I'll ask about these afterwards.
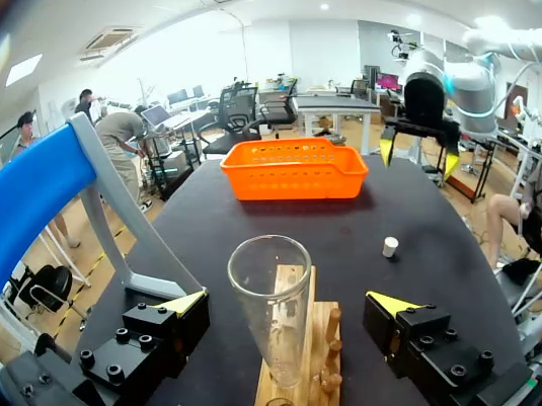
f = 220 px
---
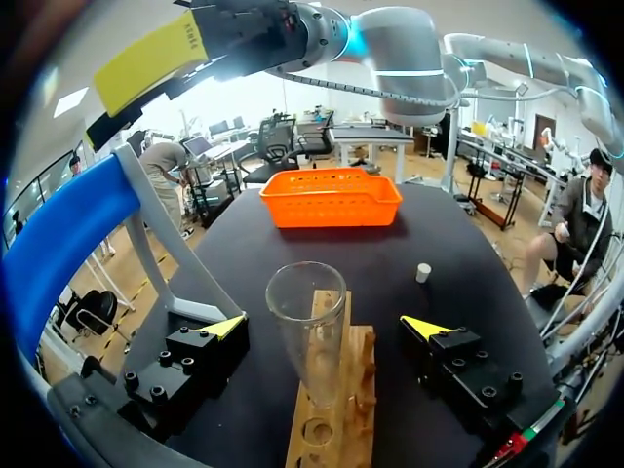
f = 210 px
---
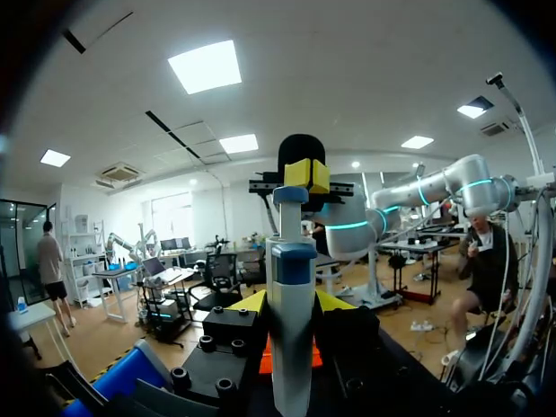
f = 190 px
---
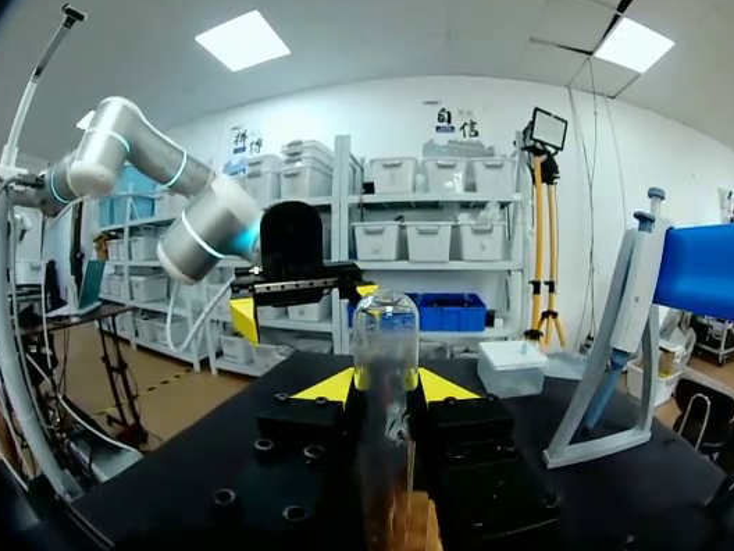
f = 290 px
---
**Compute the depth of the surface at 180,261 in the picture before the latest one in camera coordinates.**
Approximately 471.0 centimetres

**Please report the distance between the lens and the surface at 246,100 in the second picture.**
Approximately 402.8 centimetres

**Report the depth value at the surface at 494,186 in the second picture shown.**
Approximately 263.2 centimetres

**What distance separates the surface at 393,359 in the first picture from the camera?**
Approximately 5.6 centimetres

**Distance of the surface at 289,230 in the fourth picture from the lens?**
Approximately 29.5 centimetres

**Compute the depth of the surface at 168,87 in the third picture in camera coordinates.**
Approximately 139.7 centimetres

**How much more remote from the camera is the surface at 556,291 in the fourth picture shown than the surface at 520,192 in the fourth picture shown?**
Approximately 44.0 centimetres

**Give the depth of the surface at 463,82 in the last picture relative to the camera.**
Approximately 209.7 centimetres

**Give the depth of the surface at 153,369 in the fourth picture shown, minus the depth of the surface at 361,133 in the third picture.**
-99.1 centimetres

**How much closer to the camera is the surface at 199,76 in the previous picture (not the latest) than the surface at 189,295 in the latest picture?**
79.8 centimetres

